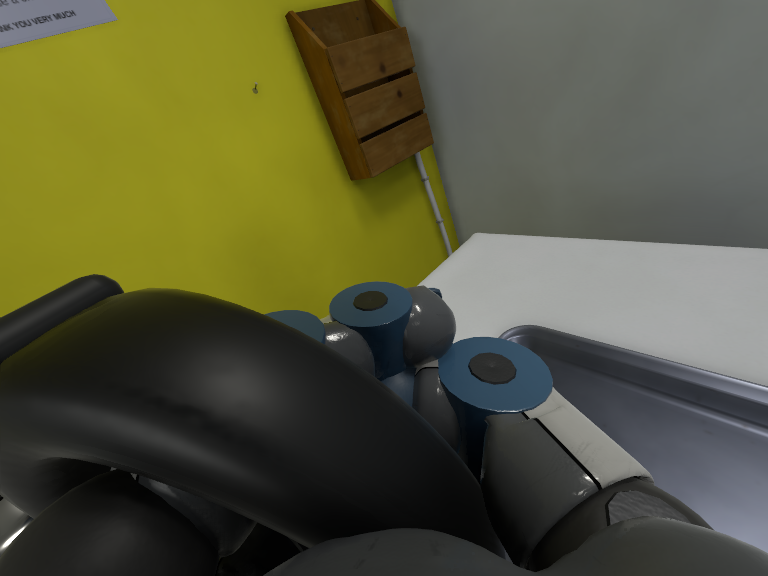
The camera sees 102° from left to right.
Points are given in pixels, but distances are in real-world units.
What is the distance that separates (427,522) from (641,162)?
894 millimetres

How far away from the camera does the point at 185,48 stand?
0.586 m

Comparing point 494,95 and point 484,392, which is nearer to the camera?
point 484,392

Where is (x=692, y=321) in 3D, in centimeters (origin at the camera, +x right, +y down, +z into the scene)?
(30.3, 3.3, 30.4)

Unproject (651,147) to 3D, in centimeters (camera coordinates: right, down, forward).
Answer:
(56.0, -29.4, 64.8)

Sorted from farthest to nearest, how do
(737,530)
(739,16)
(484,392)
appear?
(739,16) > (737,530) > (484,392)

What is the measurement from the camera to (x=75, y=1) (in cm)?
48.9

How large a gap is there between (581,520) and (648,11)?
2.758ft

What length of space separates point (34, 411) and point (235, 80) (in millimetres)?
804

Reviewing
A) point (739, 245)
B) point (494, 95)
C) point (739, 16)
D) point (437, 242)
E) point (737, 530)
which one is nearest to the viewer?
point (737, 530)

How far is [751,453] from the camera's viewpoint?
0.692 ft

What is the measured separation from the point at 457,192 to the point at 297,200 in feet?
1.870

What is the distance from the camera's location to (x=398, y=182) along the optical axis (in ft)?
3.186

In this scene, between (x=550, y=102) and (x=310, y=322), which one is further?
(x=550, y=102)

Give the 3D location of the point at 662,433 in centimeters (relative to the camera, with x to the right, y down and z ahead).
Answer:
(21.5, 11.2, 23.8)

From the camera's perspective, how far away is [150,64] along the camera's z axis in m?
0.559

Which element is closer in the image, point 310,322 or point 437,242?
point 310,322

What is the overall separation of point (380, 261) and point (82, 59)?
0.737 meters

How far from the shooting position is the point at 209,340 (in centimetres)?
4.3

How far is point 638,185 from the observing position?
2.305 ft

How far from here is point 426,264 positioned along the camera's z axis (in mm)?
1122

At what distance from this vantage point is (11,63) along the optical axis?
1.515ft

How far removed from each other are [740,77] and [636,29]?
0.613ft
